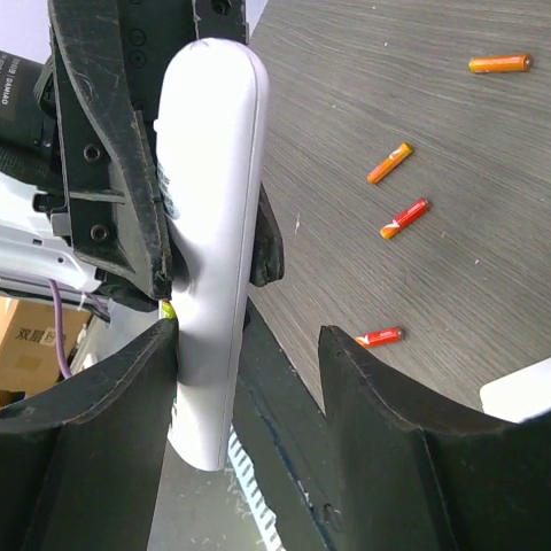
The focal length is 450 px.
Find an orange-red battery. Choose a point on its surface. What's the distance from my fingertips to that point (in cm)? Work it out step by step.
Where the fingertips would meet: pixel (248, 329), depth ≈ 14.9 cm
Orange-red battery: pixel (419, 207), depth ≈ 33.5 cm
Ahead = object depth − fingertip depth = 33.5 − 14.9 = 18.6 cm
Right of the fingertips ≈ 12.5 cm
Down from the fingertips ≈ -6.9 cm
Distance = √(ahead² + right² + down²) = √(18.6² + 12.5² + (-6.9)²) = 23.4 cm
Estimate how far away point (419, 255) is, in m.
0.336
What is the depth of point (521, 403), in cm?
25.5
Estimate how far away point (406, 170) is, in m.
0.361
